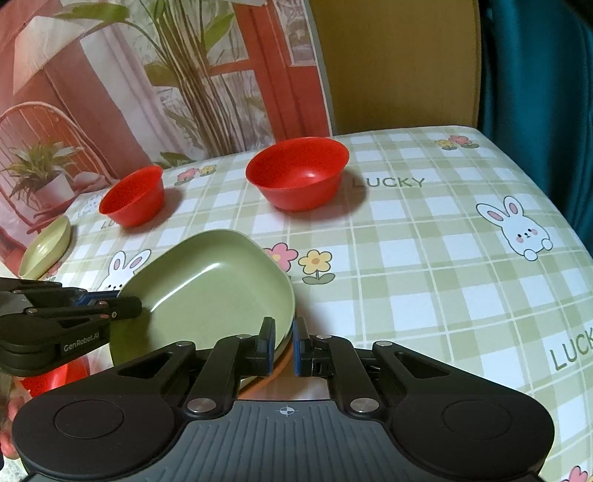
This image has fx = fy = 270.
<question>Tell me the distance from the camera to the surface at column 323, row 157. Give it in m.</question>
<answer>about 0.334m</answer>
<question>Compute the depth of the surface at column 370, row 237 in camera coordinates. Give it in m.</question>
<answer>about 0.268m</answer>
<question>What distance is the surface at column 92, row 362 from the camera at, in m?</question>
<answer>about 0.240m</answer>
